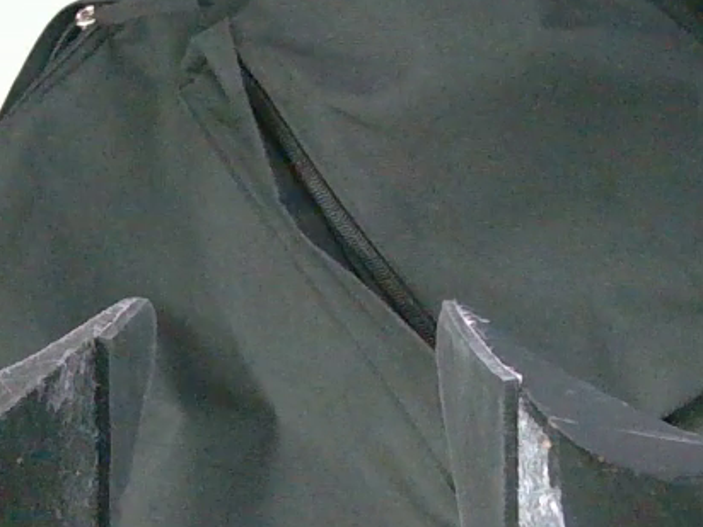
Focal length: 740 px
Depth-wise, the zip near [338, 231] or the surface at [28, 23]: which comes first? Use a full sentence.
Depth-wise, of the zip near [338, 231] and the surface at [28, 23], the nearer is the zip near [338, 231].
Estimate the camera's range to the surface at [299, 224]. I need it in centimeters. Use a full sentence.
In this image, the depth of the surface at [299, 224] is roughly 31.0 centimeters.
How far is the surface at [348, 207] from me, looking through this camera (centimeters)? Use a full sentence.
The z-distance from the camera to the surface at [348, 207] is 29.2 centimeters.
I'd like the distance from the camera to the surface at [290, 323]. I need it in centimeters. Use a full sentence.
From the lens, the surface at [290, 323] is about 33.6 centimeters away.
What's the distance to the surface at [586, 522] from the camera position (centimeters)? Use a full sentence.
The range from the camera to the surface at [586, 522] is 6.8 centimeters.
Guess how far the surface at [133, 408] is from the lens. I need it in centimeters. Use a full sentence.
In camera coordinates, the surface at [133, 408] has a depth of 13.3 centimeters.
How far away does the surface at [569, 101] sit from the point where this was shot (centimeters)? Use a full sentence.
The camera sees the surface at [569, 101] at a depth of 28.2 centimeters.
